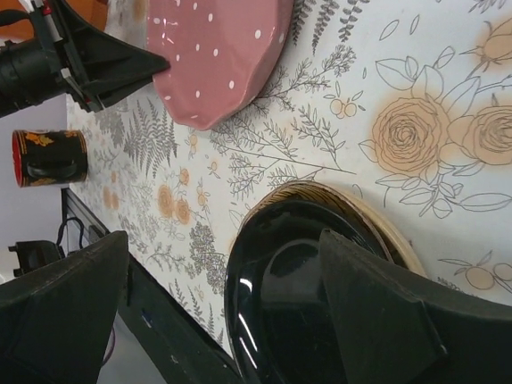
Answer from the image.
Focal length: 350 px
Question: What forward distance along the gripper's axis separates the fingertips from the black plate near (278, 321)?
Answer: 0.7 cm

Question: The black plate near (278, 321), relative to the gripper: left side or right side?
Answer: Right

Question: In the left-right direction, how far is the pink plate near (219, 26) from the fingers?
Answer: Left: 0.5 cm

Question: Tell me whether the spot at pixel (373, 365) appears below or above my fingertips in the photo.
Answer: Below

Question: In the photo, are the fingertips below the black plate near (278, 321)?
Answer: No

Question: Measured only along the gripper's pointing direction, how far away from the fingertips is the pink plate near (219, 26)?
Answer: 20.9 cm

